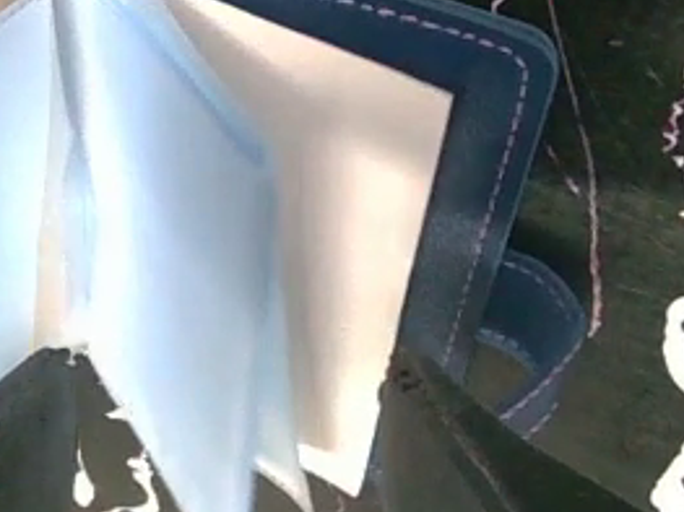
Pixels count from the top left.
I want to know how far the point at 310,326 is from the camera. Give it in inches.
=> 8 inches
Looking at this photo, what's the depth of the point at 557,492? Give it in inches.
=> 4 inches
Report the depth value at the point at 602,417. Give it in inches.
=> 8 inches
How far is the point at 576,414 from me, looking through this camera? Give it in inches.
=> 8 inches
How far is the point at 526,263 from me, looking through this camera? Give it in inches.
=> 7 inches
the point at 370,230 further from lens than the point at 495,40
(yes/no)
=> Yes
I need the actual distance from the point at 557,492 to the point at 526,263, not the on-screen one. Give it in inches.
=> 3 inches
